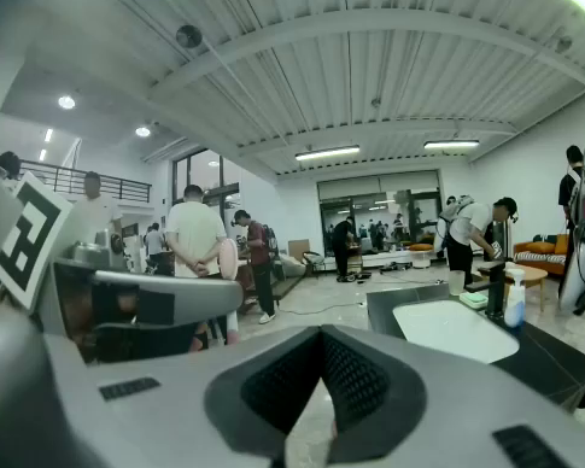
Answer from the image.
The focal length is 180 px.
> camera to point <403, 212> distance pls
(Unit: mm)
4207 mm or so.
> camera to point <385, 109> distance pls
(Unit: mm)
2185 mm or so.
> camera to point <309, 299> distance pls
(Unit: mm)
2905 mm or so.
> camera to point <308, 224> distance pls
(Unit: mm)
4772 mm or so.
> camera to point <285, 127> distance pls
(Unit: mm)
2748 mm or so.
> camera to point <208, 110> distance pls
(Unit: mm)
2159 mm or so.
